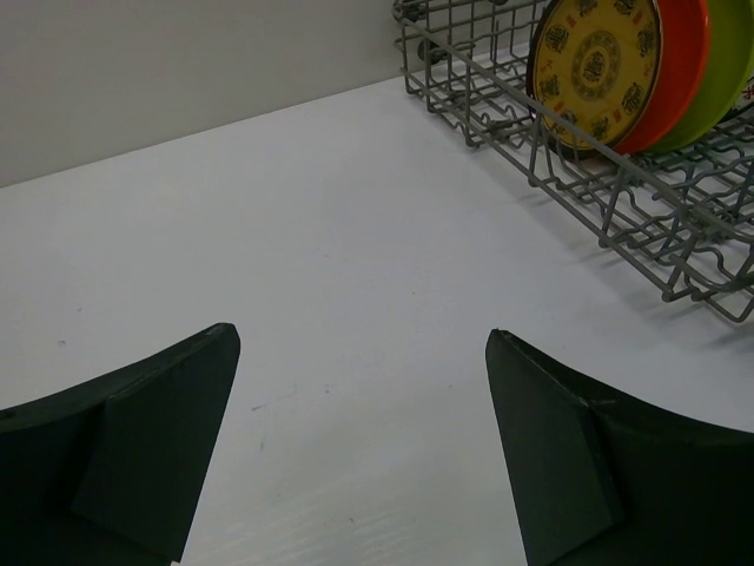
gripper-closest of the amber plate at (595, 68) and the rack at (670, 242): rack
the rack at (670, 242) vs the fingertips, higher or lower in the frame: higher
